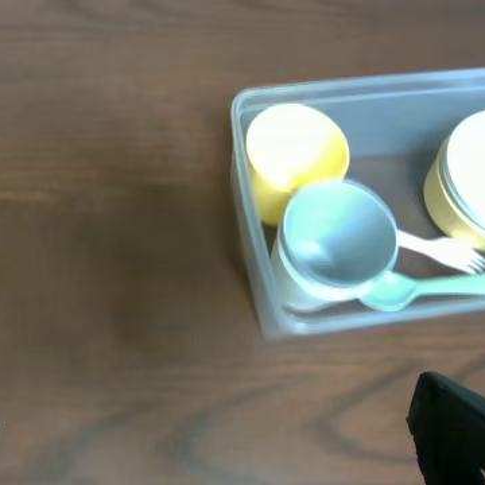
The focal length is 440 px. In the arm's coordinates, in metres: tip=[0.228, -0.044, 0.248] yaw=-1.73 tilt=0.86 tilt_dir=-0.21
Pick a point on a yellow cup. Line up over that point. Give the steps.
Yellow cup: pixel (295, 139)
Where the gripper would land: (168, 419)
Error right in the image ~ 0.095 m
Error up in the image ~ 0.212 m
Image right, in the arm's axes = (cos(yaw), sin(yaw)) = (cos(-1.73), sin(-1.73)) = (-0.159, -0.987)
Image up, in the arm's axes = (-sin(yaw), cos(yaw)) = (0.987, -0.159)
Move = error right * image right + error up * image up = 0.095 * (-0.159, -0.987) + 0.212 * (0.987, -0.159) = (0.194, -0.127) m
New position = tip + move = (0.228, -0.044) + (0.194, -0.127) = (0.422, -0.171) m
Distance to move = sqrt(0.194**2 + (-0.127)**2) = 0.232 m
Lined up before moving (within 0.02 m)? 0.232 >= 0.02, so no
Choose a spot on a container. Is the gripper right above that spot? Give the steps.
Container: pixel (398, 113)
Where the gripper would land: (168, 419)
Error right in the image ~ 0.189 m
Error up in the image ~ 0.247 m
Image right, in the arm's axes = (cos(yaw), sin(yaw)) = (cos(-1.73), sin(-1.73)) = (-0.159, -0.987)
Image up, in the arm's axes = (-sin(yaw), cos(yaw)) = (0.987, -0.159)
Move = error right * image right + error up * image up = 0.189 * (-0.159, -0.987) + 0.247 * (0.987, -0.159) = (0.214, -0.226) m
New position = tip + move = (0.228, -0.044) + (0.214, -0.226) = (0.442, -0.270) m
Distance to move = sqrt(0.214**2 + (-0.226)**2) = 0.311 m
Lined up (within 0.02 m)? 0.311 >= 0.02, so no
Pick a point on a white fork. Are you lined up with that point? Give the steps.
White fork: pixel (451, 251)
Where the gripper would land: (168, 419)
Error right in the image ~ 0.245 m
Error up in the image ~ 0.141 m
Image right, in the arm's axes = (cos(yaw), sin(yaw)) = (cos(-1.73), sin(-1.73)) = (-0.159, -0.987)
Image up, in the arm's axes = (-sin(yaw), cos(yaw)) = (0.987, -0.159)
Move = error right * image right + error up * image up = 0.245 * (-0.159, -0.987) + 0.141 * (0.987, -0.159) = (0.100, -0.264) m
New position = tip + move = (0.228, -0.044) + (0.100, -0.264) = (0.328, -0.308) m
Distance to move = sqrt(0.100**2 + (-0.264)**2) = 0.282 m
Lined up (within 0.02 m)? 0.282 >= 0.02, so no
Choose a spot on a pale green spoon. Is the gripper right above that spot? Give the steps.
Pale green spoon: pixel (395, 290)
Where the gripper would land: (168, 419)
Error right in the image ~ 0.187 m
Error up in the image ~ 0.103 m
Image right, in the arm's axes = (cos(yaw), sin(yaw)) = (cos(-1.73), sin(-1.73)) = (-0.159, -0.987)
Image up, in the arm's axes = (-sin(yaw), cos(yaw)) = (0.987, -0.159)
Move = error right * image right + error up * image up = 0.187 * (-0.159, -0.987) + 0.103 * (0.987, -0.159) = (0.072, -0.201) m
New position = tip + move = (0.228, -0.044) + (0.072, -0.201) = (0.300, -0.245) m
Distance to move = sqrt(0.072**2 + (-0.201)**2) = 0.214 m
Lined up (within 0.02 m)? 0.214 >= 0.02, so no
